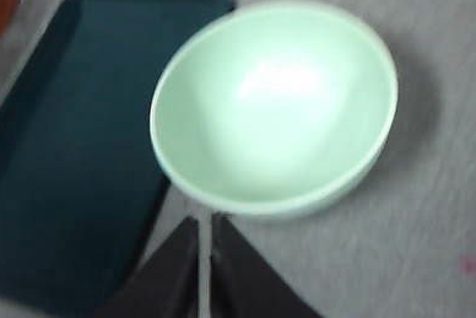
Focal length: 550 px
> How far from the camera would you say the green bowl at (275, 107) is? Tell me briefly.
Its depth is about 36.9cm.
> Could a parallel gripper set to 9.2cm close around the green bowl at (275, 107)?
No.
